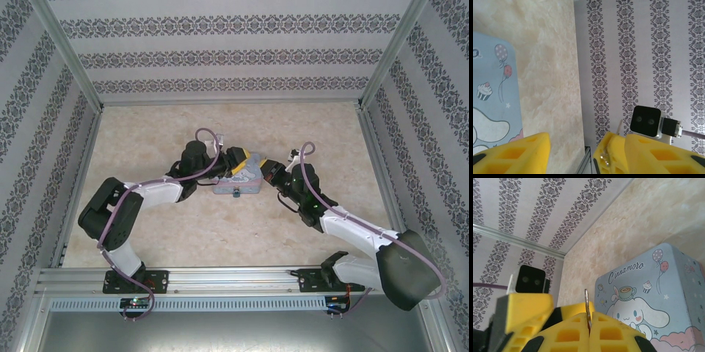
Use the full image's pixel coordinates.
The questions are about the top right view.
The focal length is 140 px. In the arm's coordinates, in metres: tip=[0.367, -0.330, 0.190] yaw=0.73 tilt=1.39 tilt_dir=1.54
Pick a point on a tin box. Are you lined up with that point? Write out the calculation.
Tin box: at (491, 102)
Where the gripper would land if lowered vertically: (475, 138)
Offset right in the image ≈ 0.005 m
Offset up in the image ≈ 0.032 m
Image right, in the arm's axes = (cos(yaw), sin(yaw)) = (cos(0.73), sin(0.73)) = (0.745, 0.667)
Image up, in the arm's axes = (-sin(yaw), cos(yaw)) = (-0.667, 0.745)
Move = offset right * image right + offset up * image up = 0.005 * (0.745, 0.667) + 0.032 * (-0.667, 0.745) = (-0.018, 0.027) m
Target = tip + move = (0.367, -0.330) + (-0.018, 0.027) = (0.349, -0.303) m
Length of the move = sqrt((-0.018)^2 + 0.027^2) = 0.032 m
Lined up (within 0.02 m)? 0.032 >= 0.02, so no
